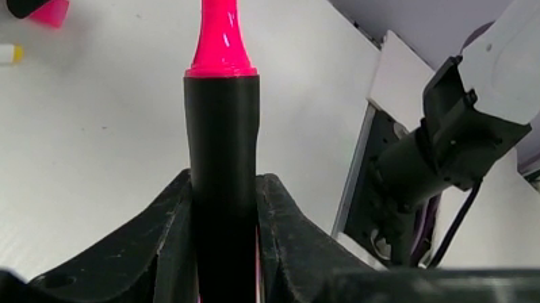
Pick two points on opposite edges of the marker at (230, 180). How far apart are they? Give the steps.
Physical span ≈ 1.4 cm
Edge pixels: (191, 180), (255, 180)
Apparent span = 255 - 191 = 64 px
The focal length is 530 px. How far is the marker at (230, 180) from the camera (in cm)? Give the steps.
Depth = focal length * physical span / apparent span = 530 * 1.4 / 64 = 11.6 cm
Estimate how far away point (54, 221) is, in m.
0.302
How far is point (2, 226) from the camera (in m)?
0.282
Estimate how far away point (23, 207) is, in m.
0.295
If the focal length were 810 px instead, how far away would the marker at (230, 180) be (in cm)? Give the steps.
Depth = focal length * physical span / apparent span = 810 * 1.4 / 64 = 17.7 cm
